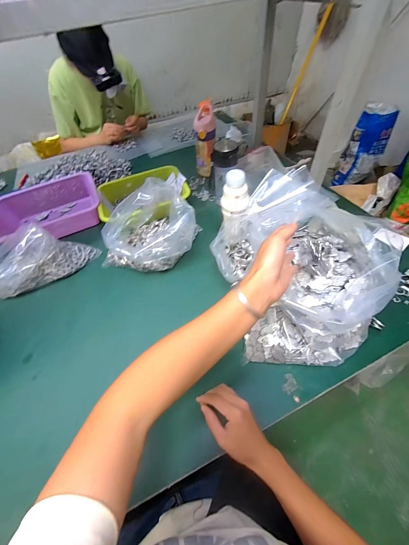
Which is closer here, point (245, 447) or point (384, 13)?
point (245, 447)

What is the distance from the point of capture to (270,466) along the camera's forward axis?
12.65 inches

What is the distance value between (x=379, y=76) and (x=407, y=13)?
299 millimetres

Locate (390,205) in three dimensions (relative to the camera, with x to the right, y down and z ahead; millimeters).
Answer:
(1066, -383, 1290)

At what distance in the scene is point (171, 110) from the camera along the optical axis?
1.806 metres

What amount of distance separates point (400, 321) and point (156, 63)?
208.4 cm

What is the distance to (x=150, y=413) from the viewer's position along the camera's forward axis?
0.787 ft

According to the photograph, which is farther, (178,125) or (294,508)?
(178,125)

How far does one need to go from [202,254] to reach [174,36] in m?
1.773

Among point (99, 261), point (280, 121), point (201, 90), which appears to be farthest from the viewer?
point (280, 121)

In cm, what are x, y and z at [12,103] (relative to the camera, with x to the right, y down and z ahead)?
(-122.7, -108.2, 143.7)

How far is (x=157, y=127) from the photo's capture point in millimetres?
1041

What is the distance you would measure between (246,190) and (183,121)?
2.545 feet

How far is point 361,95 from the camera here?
1.621ft

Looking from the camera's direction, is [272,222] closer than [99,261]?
Yes

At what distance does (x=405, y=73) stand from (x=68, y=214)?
2.226m

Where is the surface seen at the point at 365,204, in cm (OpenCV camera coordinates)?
(90.2, -38.1, 125.9)

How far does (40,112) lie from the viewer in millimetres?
1554

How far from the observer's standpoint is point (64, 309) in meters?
0.531

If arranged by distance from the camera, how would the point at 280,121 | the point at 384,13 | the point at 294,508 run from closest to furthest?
the point at 294,508 → the point at 384,13 → the point at 280,121

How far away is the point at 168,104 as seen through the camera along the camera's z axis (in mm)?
1774

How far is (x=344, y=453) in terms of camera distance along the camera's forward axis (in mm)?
886

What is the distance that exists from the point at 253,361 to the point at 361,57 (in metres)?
0.621
